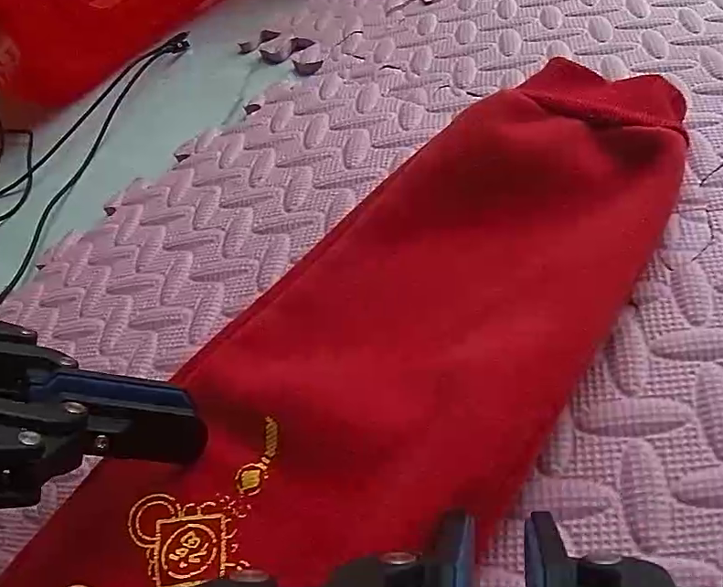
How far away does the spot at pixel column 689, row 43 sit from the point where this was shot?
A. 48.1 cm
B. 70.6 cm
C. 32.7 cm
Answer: C. 32.7 cm
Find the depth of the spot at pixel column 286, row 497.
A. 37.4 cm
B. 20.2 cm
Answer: B. 20.2 cm
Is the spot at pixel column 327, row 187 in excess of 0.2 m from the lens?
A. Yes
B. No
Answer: A. Yes
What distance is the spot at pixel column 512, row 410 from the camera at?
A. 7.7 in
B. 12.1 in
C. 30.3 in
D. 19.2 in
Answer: A. 7.7 in
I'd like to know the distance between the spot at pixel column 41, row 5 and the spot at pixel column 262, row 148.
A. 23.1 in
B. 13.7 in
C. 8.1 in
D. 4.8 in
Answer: B. 13.7 in
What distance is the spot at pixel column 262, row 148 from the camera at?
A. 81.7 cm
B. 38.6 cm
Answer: B. 38.6 cm
